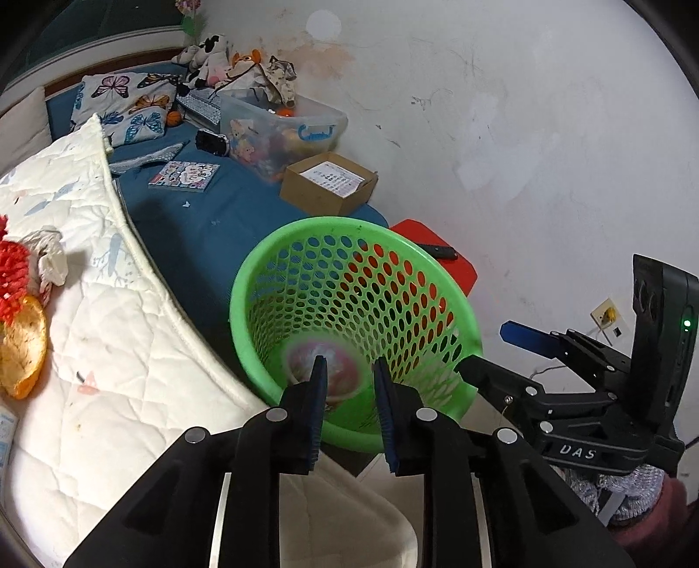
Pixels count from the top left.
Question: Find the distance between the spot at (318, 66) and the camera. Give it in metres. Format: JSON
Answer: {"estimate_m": 0.736}

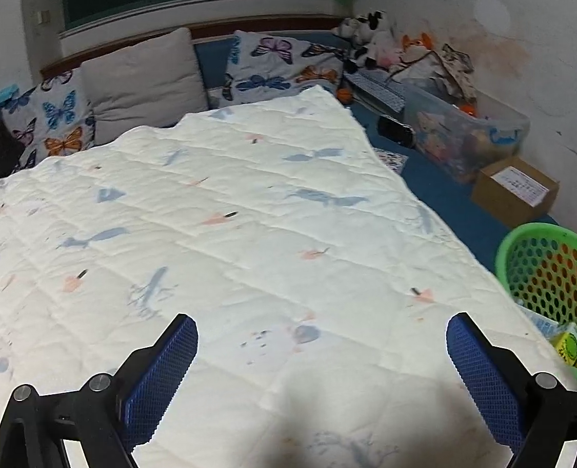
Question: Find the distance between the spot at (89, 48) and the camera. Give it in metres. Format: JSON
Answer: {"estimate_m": 1.636}

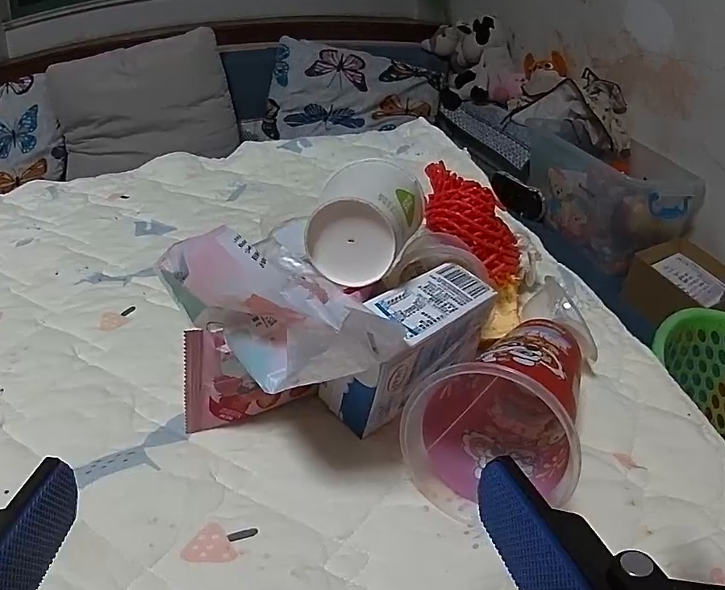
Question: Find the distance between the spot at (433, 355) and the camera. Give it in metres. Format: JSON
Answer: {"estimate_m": 0.277}

